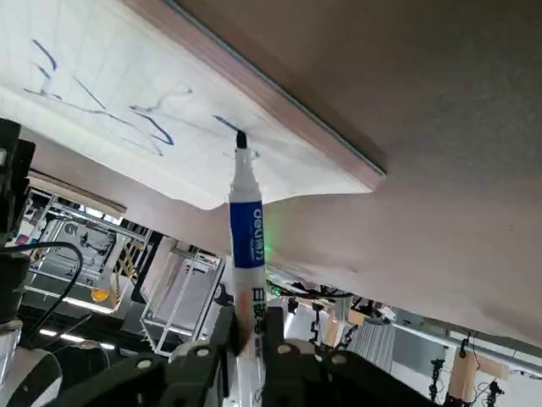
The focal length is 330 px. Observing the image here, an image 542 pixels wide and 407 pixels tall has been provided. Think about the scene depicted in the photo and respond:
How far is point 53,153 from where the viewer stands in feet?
1.309

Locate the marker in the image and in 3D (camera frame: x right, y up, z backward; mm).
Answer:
(247, 247), at (-9, -16, -126)

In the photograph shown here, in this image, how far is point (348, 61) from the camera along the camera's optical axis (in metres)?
0.092

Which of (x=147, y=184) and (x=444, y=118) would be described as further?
(x=147, y=184)

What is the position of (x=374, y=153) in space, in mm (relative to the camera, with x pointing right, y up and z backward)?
(42, 21, -134)

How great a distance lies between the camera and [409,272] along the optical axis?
1.099 feet

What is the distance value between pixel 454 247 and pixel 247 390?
0.157 meters

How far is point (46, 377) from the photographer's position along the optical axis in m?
0.345

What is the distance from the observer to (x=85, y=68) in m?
0.128

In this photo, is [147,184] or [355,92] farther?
[147,184]

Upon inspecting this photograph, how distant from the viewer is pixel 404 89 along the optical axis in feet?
0.311

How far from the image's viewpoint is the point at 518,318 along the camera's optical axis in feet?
1.171

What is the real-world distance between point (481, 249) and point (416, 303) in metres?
0.374

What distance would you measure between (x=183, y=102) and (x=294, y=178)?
0.065 metres

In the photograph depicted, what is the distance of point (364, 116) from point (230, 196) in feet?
0.185

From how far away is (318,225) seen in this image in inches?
11.23

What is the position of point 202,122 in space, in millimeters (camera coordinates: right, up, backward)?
(-29, 35, -138)
